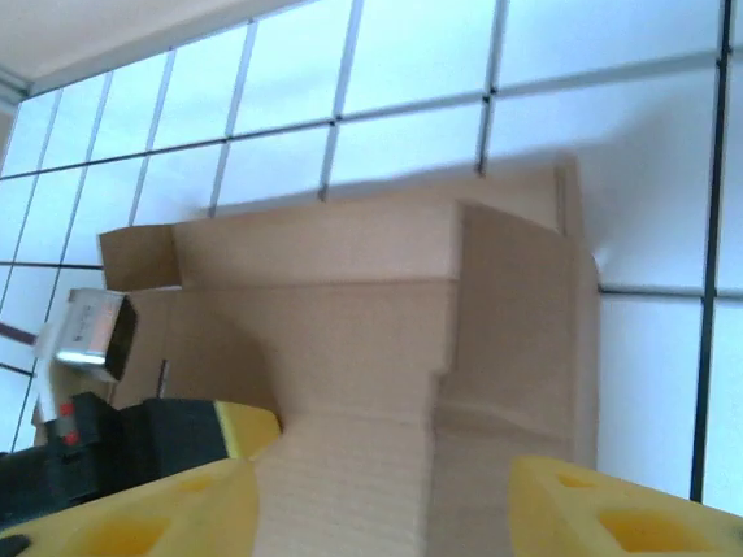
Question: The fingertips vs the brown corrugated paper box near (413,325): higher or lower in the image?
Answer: In the image, the fingertips appear lower than the brown corrugated paper box near (413,325).

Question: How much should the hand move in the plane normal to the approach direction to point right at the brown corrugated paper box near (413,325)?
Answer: It's 0.019 metres right and 0.056 metres down.

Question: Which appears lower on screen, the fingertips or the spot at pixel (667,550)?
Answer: In the photo, the spot at pixel (667,550) appears lower than the fingertips.

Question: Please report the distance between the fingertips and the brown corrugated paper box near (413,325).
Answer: It's 0.167 metres.

